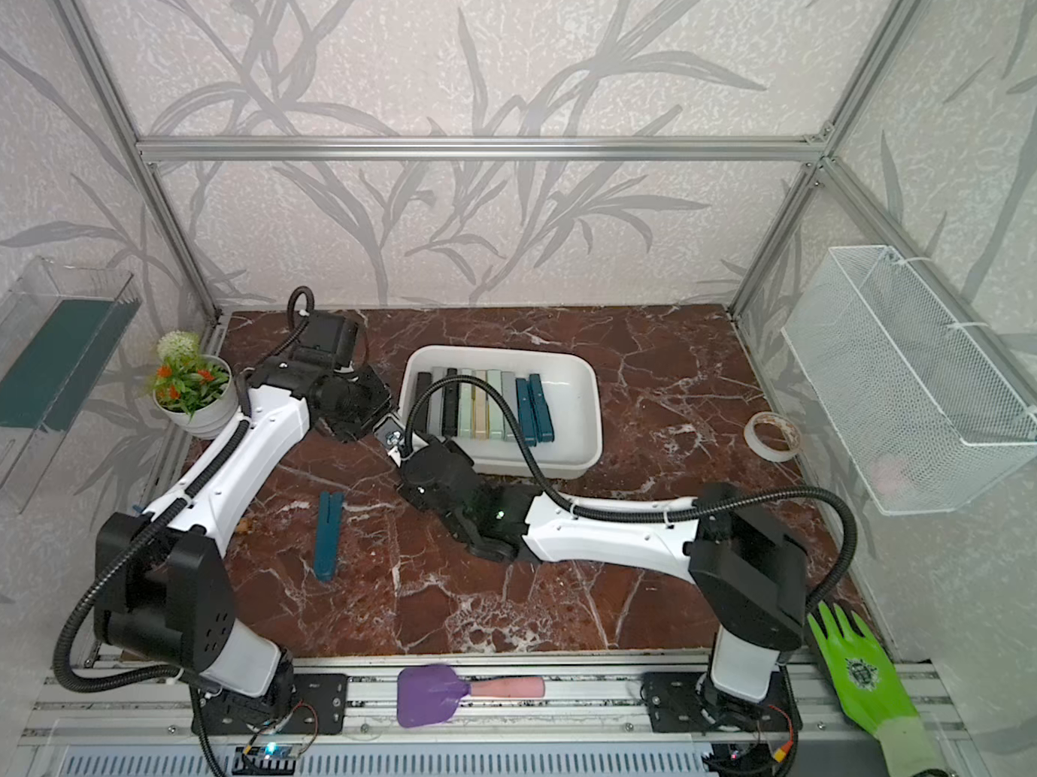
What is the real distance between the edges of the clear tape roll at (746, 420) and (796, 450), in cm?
9.9
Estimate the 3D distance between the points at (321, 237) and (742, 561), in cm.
93.9
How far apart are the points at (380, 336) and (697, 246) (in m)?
0.693
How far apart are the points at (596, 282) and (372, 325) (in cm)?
50.4
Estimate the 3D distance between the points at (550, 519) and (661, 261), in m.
0.798
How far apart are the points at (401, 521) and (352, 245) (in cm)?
56.4
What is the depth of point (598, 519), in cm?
54.0
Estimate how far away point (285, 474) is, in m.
0.979
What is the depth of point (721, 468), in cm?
98.7
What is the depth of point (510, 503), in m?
0.623
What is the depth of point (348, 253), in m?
1.160
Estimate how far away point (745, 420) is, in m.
1.040
